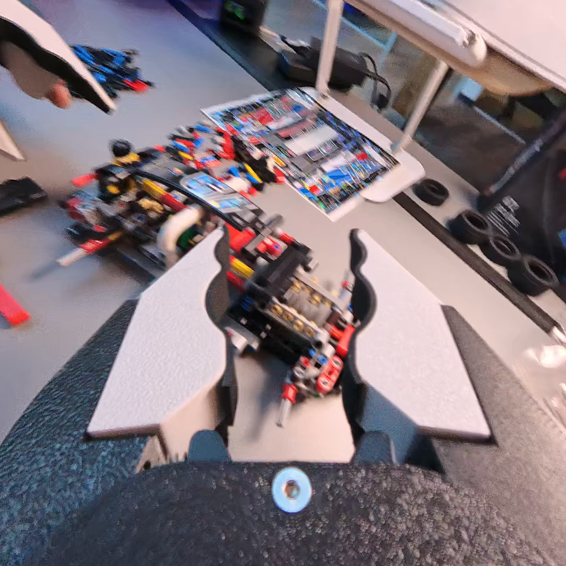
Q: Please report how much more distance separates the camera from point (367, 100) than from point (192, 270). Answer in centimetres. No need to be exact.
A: Approximately 72 centimeters
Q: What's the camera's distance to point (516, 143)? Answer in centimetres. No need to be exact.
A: Approximately 288 centimeters
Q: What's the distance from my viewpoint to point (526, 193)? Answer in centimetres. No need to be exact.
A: Approximately 36 centimeters
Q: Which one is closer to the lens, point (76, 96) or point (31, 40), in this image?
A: Point (31, 40)
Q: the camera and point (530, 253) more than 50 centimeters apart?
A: No
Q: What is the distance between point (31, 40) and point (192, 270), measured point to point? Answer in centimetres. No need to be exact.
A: Approximately 23 centimeters
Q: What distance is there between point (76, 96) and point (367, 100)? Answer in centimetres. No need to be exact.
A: Approximately 73 centimeters
